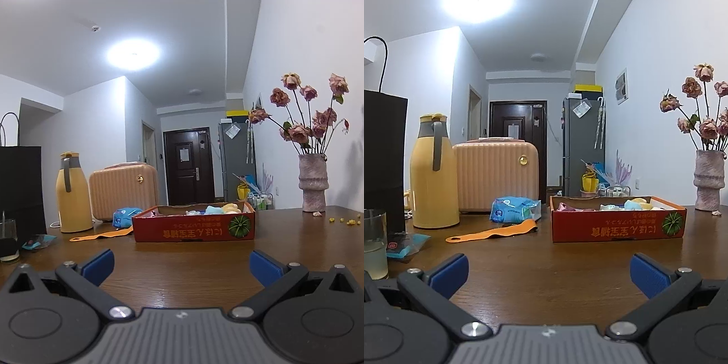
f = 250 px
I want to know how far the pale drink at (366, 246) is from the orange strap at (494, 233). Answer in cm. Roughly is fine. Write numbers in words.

Thirty-three centimetres

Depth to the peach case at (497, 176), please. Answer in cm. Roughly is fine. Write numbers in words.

Eighty-two centimetres

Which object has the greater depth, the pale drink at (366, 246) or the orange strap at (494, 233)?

The orange strap

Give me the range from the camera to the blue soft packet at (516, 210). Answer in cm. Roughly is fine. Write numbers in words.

Seventy-two centimetres

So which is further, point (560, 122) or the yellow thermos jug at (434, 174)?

Point (560, 122)

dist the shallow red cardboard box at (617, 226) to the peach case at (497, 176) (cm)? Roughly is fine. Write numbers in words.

Forty-four centimetres

